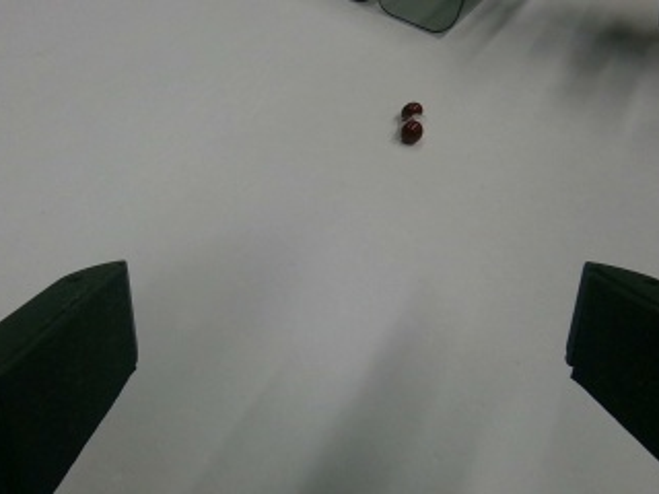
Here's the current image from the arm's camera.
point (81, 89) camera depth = 8.7 in
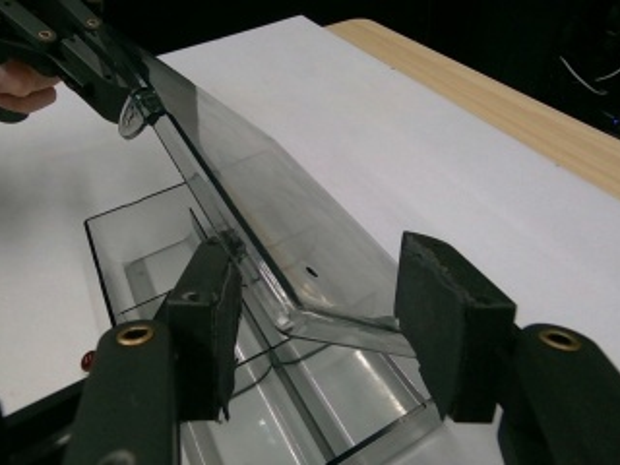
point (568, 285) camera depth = 9.8 in
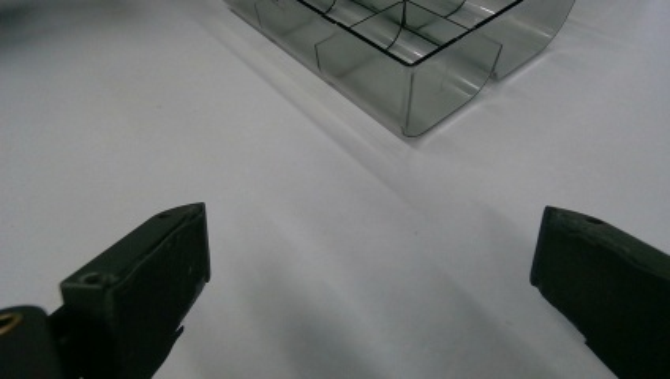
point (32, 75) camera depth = 8.8 in
